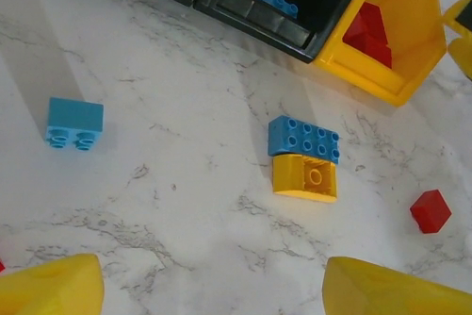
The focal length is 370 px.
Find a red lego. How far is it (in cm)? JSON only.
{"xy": [430, 210], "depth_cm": 37.7}
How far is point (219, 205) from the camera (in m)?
0.286
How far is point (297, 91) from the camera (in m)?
0.357
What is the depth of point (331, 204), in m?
0.339
